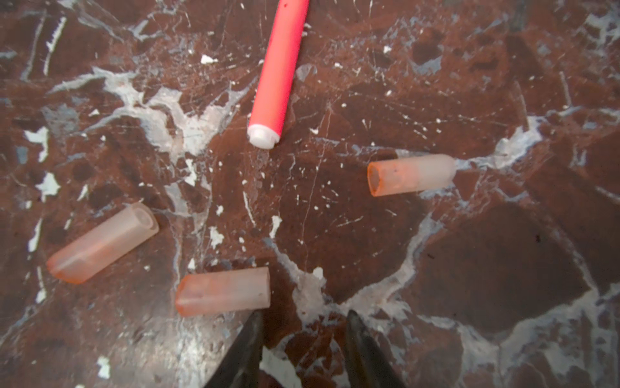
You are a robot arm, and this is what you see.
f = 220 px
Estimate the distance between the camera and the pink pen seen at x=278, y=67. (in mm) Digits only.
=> 104
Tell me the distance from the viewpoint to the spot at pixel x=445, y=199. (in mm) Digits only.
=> 111
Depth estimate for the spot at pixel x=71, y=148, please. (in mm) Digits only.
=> 106
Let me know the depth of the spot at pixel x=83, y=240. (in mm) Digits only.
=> 88
